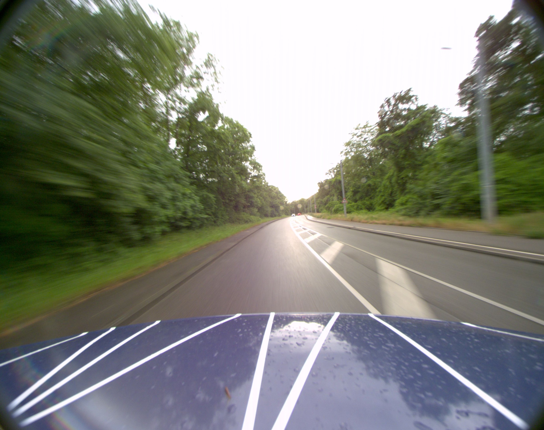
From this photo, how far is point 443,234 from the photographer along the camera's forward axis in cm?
1013

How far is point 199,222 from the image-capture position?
16.6m

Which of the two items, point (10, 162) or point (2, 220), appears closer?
point (2, 220)

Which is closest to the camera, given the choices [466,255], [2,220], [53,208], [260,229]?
[2,220]

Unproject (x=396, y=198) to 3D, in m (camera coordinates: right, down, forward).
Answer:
(17.50, -2.59, 27.05)

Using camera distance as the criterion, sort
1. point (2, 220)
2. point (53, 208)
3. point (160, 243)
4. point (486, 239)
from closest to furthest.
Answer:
point (2, 220) → point (53, 208) → point (486, 239) → point (160, 243)

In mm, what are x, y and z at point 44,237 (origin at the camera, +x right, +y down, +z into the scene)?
(-5645, 499, 4721)

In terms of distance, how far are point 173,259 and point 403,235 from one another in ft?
39.2

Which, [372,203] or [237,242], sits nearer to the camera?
[237,242]

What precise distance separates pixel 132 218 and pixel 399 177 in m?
29.5

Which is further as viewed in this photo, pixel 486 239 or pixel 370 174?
pixel 370 174

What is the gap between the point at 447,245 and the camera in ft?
25.8

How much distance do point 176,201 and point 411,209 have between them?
21.2 metres

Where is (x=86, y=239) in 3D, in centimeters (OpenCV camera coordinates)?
(-655, 77, 670)

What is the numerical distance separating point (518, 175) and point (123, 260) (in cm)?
1971

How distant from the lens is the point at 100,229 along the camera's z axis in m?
6.74

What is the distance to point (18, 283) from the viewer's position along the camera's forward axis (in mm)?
4668

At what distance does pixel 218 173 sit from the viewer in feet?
62.7

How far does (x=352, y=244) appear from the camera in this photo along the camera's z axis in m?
9.59

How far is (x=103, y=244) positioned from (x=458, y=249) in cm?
1340

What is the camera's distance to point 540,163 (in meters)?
11.4

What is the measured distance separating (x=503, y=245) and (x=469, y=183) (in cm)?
629

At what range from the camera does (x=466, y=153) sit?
41.8 ft
